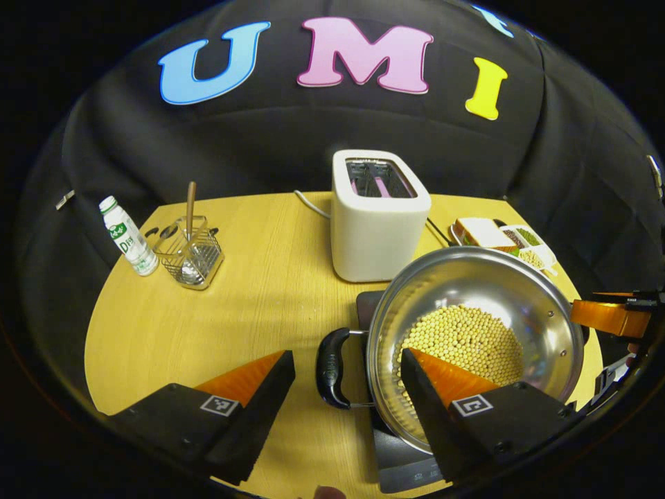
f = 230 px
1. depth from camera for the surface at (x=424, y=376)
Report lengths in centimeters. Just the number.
10
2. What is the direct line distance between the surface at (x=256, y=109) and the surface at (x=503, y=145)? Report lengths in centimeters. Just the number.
82
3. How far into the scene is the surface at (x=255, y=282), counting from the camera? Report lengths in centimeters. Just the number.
36
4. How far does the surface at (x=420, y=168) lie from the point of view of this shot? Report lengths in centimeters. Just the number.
64
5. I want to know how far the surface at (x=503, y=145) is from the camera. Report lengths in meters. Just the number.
0.55
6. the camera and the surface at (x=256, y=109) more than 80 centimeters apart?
no
